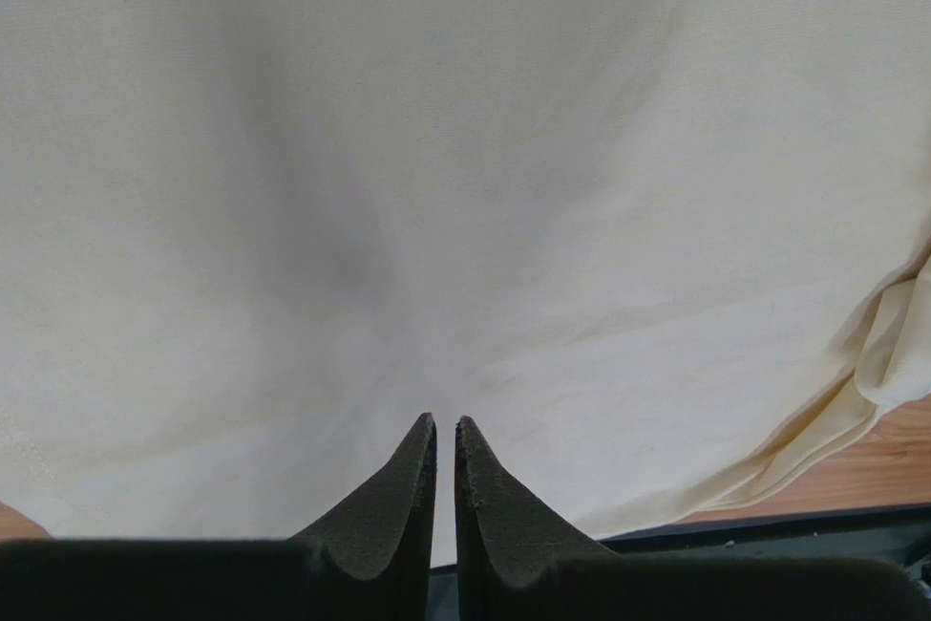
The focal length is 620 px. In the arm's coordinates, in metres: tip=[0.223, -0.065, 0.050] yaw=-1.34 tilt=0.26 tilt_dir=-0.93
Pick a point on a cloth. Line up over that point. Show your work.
Cloth: pixel (245, 227)
Going straight down, the gripper lands at: (409, 306)
Offset right in the image: about -0.039 m
Offset up in the image: about 0.034 m
Image right, in the arm's axes = (cos(yaw), sin(yaw)) = (cos(-1.34), sin(-1.34)) = (0.229, -0.973)
Image up, in the arm's axes = (-sin(yaw), cos(yaw)) = (0.973, 0.229)
Move = offset right * image right + offset up * image up = -0.039 * (0.229, -0.973) + 0.034 * (0.973, 0.229) = (0.024, 0.046) m
Target = tip + move = (0.223, -0.065) + (0.024, 0.046) = (0.247, -0.019) m
Distance to move = sqrt(0.024^2 + 0.046^2) = 0.052 m
Lined up before the move (within 0.02 m)? 0.052 >= 0.02, so no
